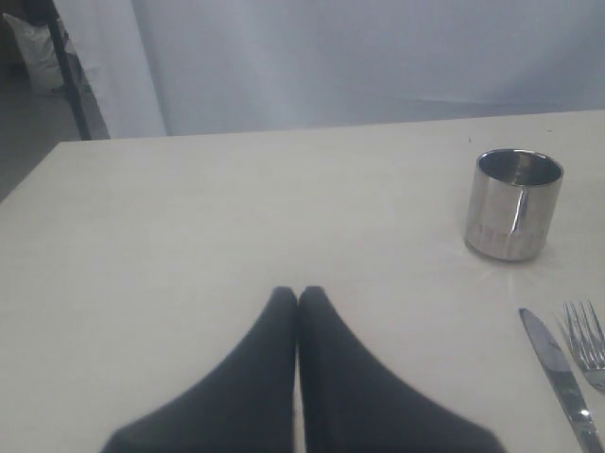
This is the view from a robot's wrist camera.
i need the depth for the surface at (x=349, y=240)
Measure in mm.
450 mm

I want to know how far the surface at (x=489, y=147) is from the surface at (x=517, y=221). Measure in mm.
254 mm

Depth comparison between the surface at (x=561, y=389) and the surface at (x=300, y=189): which is farther?
The surface at (x=300, y=189)

